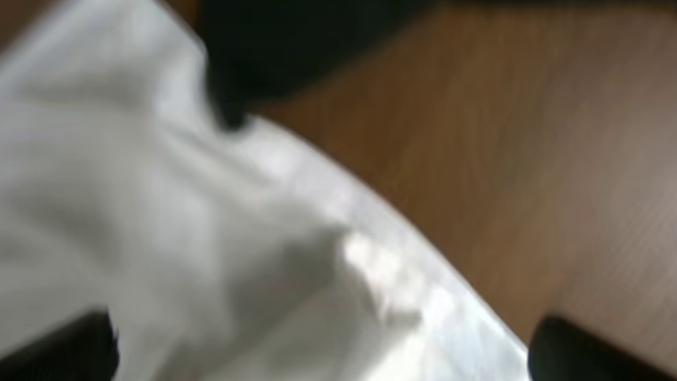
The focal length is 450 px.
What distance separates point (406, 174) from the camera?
0.605 ft

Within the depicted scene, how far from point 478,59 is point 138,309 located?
187mm

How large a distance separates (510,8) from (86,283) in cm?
22.6

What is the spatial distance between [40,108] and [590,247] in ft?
0.839

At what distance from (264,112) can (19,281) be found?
15.1cm

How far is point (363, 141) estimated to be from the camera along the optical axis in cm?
18.7

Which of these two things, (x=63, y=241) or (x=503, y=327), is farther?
(x=63, y=241)

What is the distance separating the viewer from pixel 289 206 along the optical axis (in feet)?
0.634

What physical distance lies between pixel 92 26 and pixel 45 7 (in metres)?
0.029

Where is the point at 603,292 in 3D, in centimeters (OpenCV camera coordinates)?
(10.2, 3.9, 17.5)

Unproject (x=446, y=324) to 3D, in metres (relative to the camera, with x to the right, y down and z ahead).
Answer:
(0.044, 0.054, 0.184)

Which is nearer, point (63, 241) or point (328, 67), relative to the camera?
point (328, 67)

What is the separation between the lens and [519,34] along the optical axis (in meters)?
0.175

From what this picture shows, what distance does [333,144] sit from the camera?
0.189m

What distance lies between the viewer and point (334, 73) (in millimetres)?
187

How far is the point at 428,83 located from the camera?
0.181 metres

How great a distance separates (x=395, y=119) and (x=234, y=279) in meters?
0.099

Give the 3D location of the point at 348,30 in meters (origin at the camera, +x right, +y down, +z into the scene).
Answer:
(0.004, -0.067, 0.183)

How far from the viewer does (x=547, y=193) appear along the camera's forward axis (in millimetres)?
176

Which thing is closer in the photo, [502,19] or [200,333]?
[502,19]

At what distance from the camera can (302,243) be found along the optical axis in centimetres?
19.3
